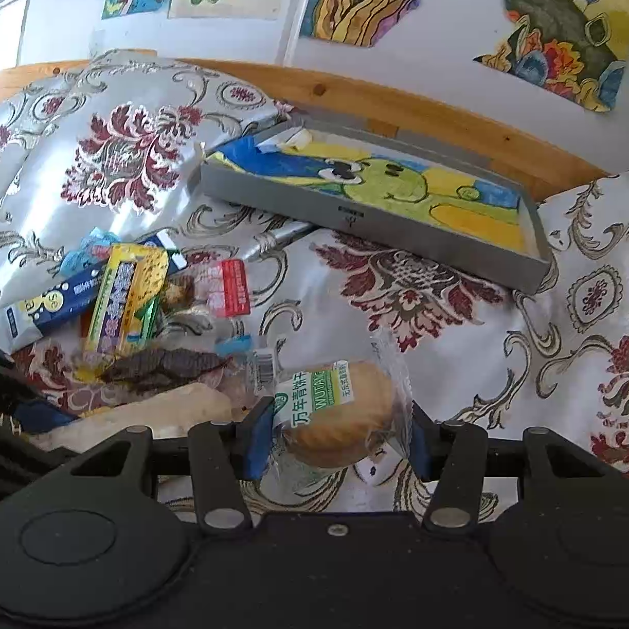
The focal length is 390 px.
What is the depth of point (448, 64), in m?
0.494
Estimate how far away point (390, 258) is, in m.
0.329
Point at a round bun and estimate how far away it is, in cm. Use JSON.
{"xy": [343, 432], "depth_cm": 12.2}
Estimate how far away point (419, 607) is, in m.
0.038
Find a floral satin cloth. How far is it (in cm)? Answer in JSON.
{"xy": [621, 356], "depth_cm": 21.8}
